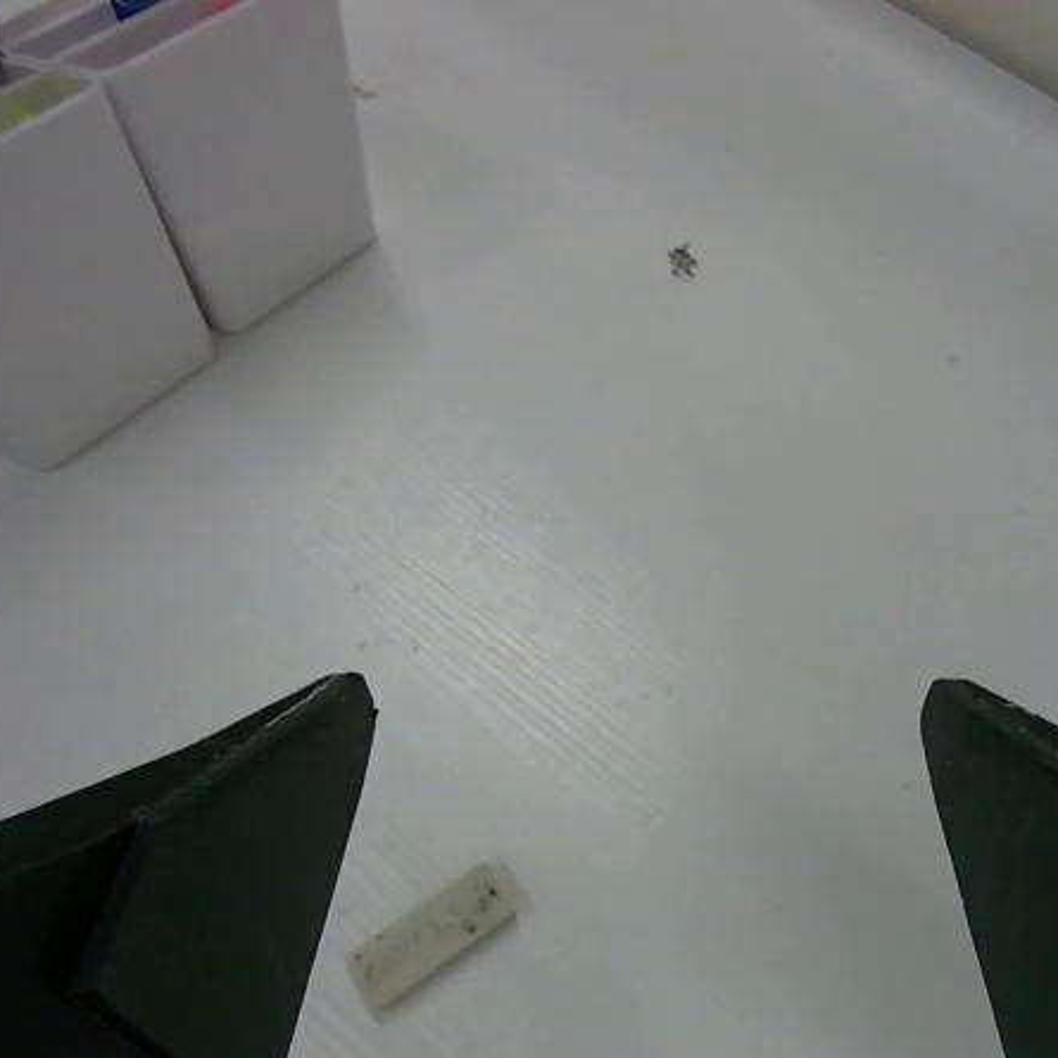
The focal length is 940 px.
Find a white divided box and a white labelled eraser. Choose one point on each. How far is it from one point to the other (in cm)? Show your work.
White divided box: pixel (39, 291), depth ≈ 32.1 cm
White labelled eraser: pixel (476, 904), depth ≈ 31.3 cm
Gap across the image ≈ 25.9 cm
Depth gap = 32.1 - 31.3 = 0.8 cm
Total distance = √(gap across the image² + depth gap²) = √(25.9² + 0.8²) = 25.9 cm
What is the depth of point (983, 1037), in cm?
31.8
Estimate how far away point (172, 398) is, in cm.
39.9
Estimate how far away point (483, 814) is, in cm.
33.5
